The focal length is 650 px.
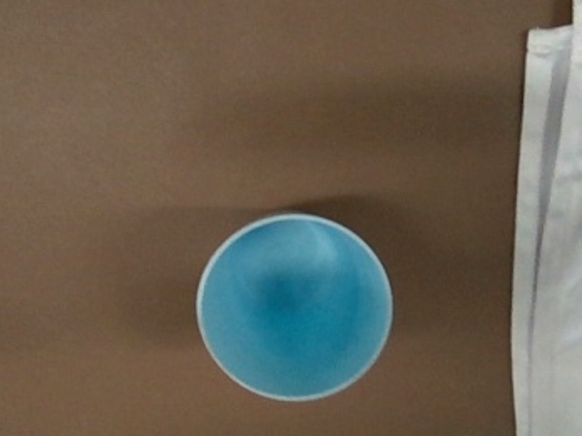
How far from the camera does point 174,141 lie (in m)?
0.324

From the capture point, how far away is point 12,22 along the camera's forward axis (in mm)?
311

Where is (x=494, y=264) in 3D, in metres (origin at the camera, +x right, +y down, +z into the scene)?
(0.104, 0.025, 0.342)

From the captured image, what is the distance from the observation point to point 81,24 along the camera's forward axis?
0.313 meters

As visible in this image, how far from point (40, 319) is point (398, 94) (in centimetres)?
21.9

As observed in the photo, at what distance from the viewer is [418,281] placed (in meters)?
0.342

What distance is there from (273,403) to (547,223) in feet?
0.560

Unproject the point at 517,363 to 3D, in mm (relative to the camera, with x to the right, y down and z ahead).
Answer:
(120, 78, 351)

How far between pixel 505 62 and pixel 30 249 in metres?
0.256

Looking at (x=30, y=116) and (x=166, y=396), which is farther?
(x=166, y=396)

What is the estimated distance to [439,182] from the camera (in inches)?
13.16

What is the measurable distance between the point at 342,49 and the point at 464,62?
60 millimetres

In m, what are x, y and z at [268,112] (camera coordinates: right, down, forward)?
(-0.012, -0.052, 0.325)

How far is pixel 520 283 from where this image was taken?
1.128ft

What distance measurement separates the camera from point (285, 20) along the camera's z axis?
12.53 inches

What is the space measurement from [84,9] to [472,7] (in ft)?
0.612

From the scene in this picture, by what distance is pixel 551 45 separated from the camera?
12.79 inches

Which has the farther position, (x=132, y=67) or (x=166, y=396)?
(x=166, y=396)

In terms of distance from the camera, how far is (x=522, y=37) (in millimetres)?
325

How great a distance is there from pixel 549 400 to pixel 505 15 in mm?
201

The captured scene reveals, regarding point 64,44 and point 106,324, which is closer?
point 64,44
